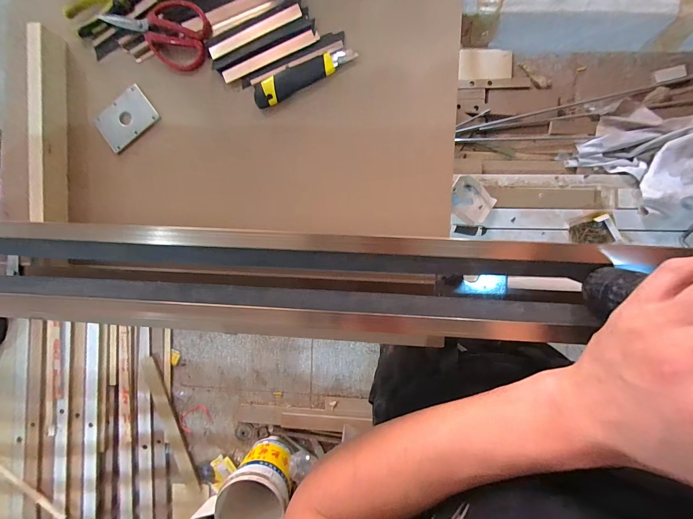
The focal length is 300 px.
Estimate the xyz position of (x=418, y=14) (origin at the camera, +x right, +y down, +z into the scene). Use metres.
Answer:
(0.113, -0.387, 0.470)

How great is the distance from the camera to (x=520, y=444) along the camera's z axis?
209 millimetres

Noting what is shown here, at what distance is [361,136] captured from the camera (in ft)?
1.63

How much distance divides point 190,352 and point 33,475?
771mm

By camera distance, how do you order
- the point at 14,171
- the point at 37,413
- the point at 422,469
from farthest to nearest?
the point at 37,413
the point at 14,171
the point at 422,469

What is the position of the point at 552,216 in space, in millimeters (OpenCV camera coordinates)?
(859, -180, 1245)

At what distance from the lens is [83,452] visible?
1284mm

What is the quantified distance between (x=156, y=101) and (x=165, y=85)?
0.03 metres

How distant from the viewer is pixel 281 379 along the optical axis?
1377 millimetres

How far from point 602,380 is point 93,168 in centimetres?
73.2

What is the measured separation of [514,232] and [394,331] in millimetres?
982

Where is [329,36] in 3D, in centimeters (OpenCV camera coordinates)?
(-2.7, -36.3, 48.5)

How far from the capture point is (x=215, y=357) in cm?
140.4

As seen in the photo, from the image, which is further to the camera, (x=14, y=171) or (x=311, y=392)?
(x=311, y=392)

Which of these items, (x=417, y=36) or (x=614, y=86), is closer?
(x=417, y=36)

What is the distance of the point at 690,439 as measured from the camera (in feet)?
0.46

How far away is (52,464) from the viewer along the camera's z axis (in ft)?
4.19

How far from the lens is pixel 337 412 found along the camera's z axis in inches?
54.01

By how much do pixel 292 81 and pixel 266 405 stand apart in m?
1.35

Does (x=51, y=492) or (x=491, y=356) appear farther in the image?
(x=51, y=492)

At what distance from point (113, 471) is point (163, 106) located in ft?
5.37

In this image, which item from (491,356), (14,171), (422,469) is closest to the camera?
(422,469)

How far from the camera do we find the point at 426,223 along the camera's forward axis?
498mm
